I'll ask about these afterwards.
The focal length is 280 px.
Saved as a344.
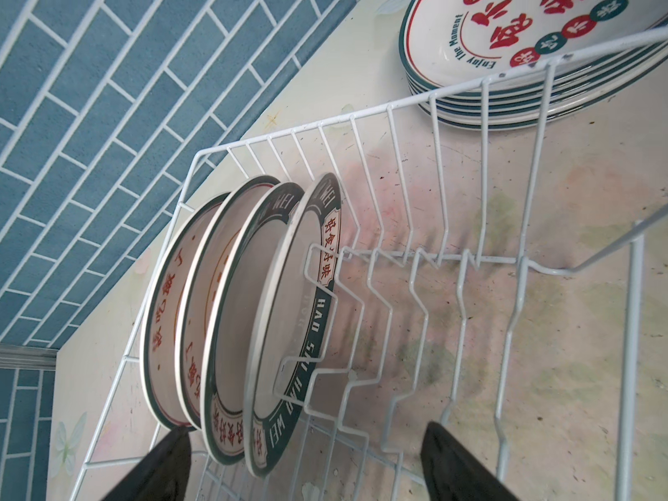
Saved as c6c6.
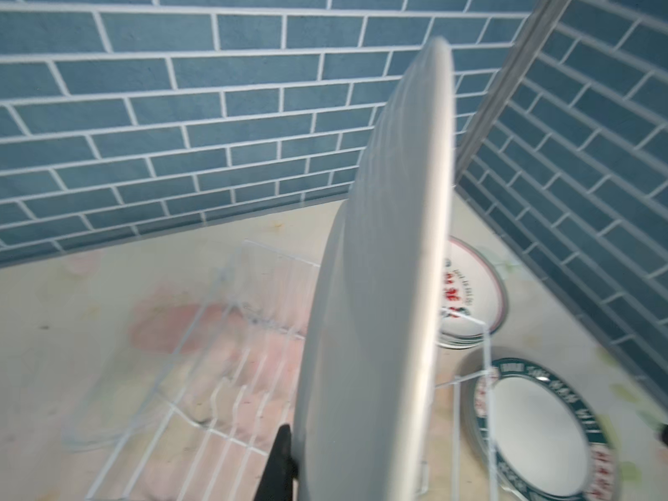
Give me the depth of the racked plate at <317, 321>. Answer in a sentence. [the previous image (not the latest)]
The racked plate at <317, 321> sits about 25.3 centimetres away.
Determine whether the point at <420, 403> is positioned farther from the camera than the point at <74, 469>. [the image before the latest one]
Nope
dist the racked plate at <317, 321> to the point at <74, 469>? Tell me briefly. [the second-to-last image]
Best guess: 49.7 centimetres.
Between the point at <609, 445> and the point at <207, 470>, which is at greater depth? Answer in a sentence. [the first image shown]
The more distant is the point at <207, 470>.
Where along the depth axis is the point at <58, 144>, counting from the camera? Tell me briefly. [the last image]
Maybe 35.3 centimetres.
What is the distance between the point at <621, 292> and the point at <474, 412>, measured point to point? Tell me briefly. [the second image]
Somewhere around 38.7 centimetres.
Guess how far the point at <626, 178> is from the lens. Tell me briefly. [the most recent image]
Maybe 53.9 centimetres.
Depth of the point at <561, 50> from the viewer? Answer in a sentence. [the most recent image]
I'd estimate 58.7 centimetres.
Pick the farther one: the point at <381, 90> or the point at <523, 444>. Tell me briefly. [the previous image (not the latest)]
The point at <381, 90>, I'd say.
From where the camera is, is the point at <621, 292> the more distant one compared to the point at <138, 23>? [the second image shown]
Yep
